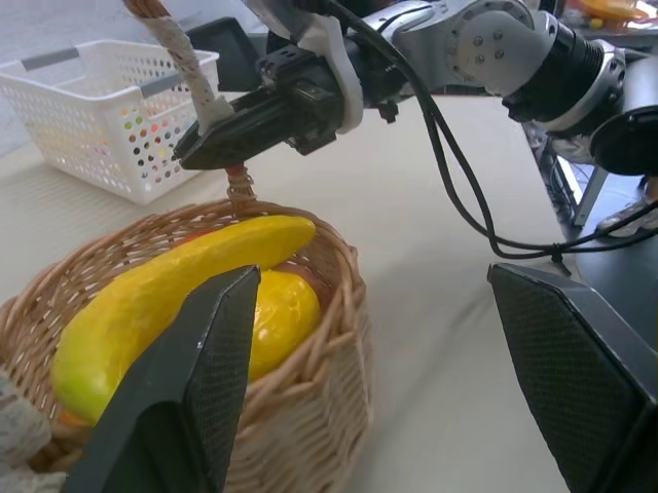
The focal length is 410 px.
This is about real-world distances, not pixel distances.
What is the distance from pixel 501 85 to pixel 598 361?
0.841 ft

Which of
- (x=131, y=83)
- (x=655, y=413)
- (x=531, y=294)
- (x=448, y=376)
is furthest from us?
(x=131, y=83)

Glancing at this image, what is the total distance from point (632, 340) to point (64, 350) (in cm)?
20.0

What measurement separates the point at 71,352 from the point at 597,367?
0.620ft

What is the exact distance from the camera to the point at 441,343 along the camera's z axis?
0.30 metres

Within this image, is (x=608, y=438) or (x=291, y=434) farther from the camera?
(x=291, y=434)

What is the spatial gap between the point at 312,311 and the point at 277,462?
8.2 cm

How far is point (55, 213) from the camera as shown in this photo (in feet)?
1.58

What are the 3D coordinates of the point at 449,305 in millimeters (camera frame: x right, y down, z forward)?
(97, 47, 325)

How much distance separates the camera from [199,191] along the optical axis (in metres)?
0.51

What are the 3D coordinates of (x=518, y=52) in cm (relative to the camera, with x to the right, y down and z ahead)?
(12.0, -12.3, 25.3)

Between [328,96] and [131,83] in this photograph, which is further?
[131,83]

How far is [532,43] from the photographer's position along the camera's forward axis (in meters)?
0.25

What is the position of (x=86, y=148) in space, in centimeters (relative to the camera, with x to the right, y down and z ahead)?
(-28.8, -11.9, 47.9)

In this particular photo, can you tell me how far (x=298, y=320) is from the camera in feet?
0.74

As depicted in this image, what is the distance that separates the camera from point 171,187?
502 mm

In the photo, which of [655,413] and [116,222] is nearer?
[655,413]

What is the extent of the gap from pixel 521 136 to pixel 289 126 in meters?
0.44

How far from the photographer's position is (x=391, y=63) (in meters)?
0.25

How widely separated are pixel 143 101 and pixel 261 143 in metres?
0.28

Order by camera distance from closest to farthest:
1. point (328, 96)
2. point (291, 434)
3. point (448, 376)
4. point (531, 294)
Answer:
1. point (531, 294)
2. point (291, 434)
3. point (328, 96)
4. point (448, 376)

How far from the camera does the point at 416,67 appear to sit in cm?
26.3

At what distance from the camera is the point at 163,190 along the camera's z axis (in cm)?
49.6
